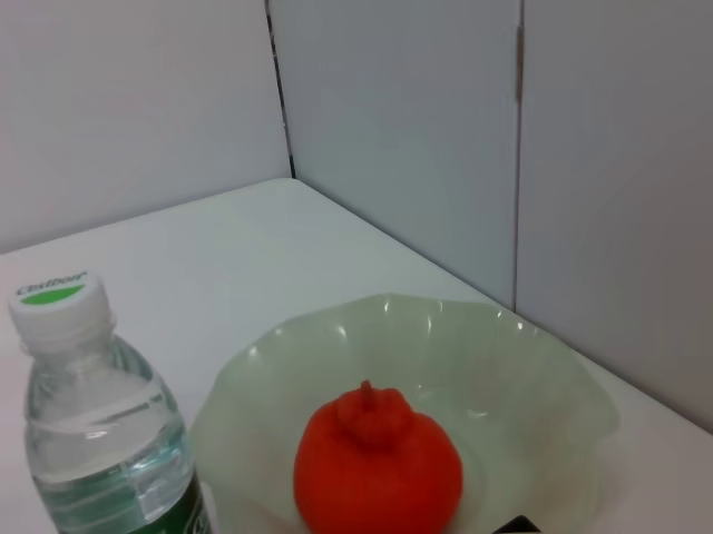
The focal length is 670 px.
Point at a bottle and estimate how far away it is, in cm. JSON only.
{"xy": [96, 435], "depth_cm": 25.3}
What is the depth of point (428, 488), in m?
0.322
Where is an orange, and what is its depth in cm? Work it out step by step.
Location: (377, 468)
Edges: (295, 457), (459, 457)
Apparent size = 459 - 295 = 164 px
Actual size ≈ 8.3 cm
Depth = focal length · actual size / apparent size = 670 · 8.3 / 164 = 33.9 cm
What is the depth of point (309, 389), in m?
0.423
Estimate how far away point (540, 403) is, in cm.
38.4
